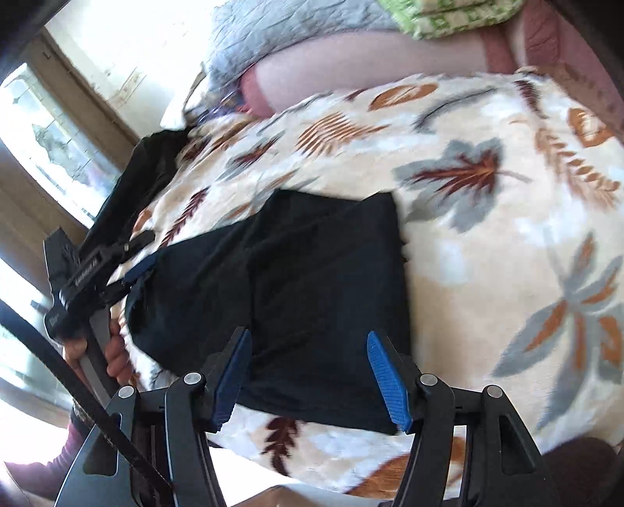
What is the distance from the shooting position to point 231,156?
49.2 cm

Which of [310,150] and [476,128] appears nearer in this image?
[476,128]

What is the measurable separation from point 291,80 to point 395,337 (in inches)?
26.24

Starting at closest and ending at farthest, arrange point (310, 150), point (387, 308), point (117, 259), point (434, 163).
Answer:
point (387, 308) < point (117, 259) < point (434, 163) < point (310, 150)

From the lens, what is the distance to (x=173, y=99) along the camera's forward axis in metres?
0.66

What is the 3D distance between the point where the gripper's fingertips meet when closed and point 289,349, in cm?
5.4

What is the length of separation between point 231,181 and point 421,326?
393 mm

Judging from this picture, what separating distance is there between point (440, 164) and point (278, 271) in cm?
21.0

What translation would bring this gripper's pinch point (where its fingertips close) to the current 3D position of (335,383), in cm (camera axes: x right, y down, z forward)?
(1.7, 4.1, 1.8)

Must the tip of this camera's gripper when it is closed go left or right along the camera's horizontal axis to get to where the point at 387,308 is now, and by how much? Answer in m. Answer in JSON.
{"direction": "right", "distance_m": 0.054}

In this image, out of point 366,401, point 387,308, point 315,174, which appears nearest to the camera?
point 366,401

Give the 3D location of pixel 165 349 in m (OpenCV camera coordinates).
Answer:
(-0.167, 0.095, 0.234)

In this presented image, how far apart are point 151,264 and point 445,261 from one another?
36.0 cm

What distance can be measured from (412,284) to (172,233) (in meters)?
0.43

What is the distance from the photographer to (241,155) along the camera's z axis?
0.47 m

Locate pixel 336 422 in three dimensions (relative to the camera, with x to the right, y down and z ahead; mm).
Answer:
(19, 104, 138)

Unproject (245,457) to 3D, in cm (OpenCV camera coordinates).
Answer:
(-5.5, 16.6, 15.6)

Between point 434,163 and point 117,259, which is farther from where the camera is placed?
point 434,163

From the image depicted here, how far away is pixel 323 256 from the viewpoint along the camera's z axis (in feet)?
0.69

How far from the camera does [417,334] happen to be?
14.9 centimetres

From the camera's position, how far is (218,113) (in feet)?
2.09

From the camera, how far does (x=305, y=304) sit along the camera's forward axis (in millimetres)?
194

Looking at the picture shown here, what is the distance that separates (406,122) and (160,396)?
395mm

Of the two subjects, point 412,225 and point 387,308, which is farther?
point 412,225

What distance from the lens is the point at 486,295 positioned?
0.443 feet

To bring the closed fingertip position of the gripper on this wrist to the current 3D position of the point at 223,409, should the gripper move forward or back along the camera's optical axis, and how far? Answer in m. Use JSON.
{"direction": "back", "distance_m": 0.062}

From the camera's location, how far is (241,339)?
0.10m
